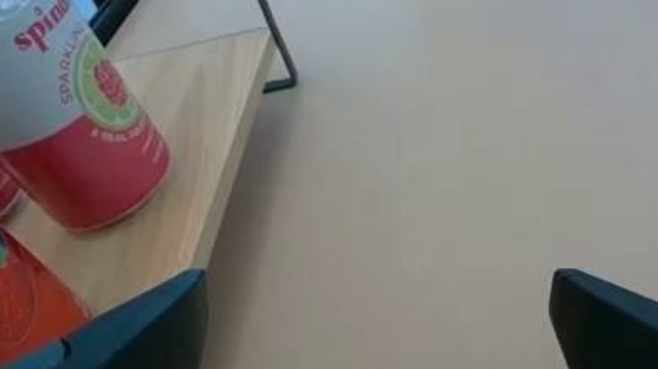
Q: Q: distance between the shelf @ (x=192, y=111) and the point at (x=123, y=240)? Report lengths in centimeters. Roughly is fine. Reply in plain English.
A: Close to 10cm.
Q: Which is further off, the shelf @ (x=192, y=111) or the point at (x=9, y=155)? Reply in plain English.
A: Looks like the shelf @ (x=192, y=111).
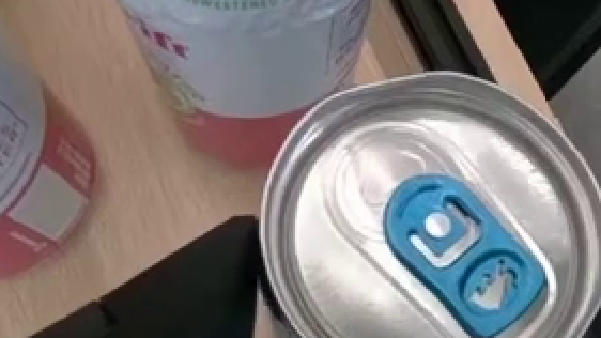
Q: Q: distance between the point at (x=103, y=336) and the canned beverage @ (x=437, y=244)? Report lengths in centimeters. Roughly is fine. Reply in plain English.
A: Close to 5cm.
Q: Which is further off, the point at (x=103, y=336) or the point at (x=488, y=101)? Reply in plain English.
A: Looks like the point at (x=488, y=101).
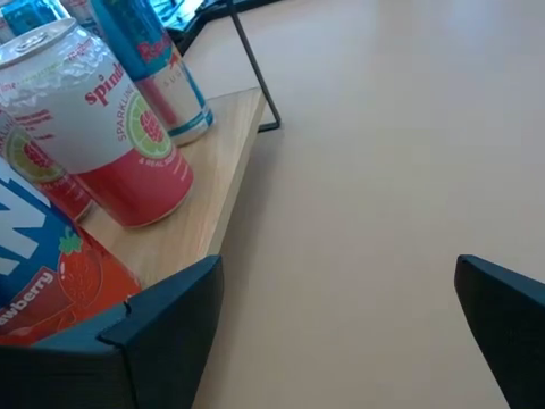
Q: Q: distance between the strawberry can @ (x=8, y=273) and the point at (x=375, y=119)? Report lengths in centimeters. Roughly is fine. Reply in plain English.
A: Close to 30cm.
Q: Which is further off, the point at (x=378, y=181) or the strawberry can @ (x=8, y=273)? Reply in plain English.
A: Looks like the point at (x=378, y=181).
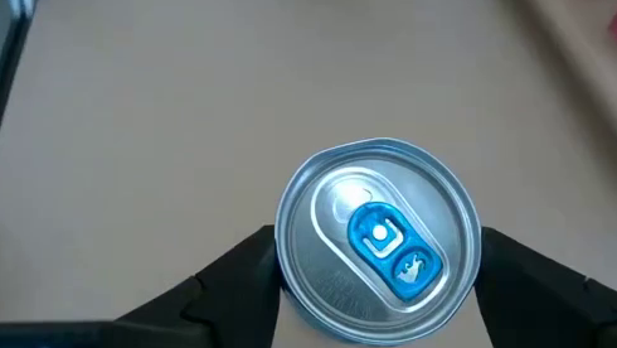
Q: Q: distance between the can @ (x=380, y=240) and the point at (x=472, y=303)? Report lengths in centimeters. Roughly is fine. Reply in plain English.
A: Close to 21cm.
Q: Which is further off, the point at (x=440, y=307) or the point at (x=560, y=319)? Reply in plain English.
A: Looks like the point at (x=440, y=307).
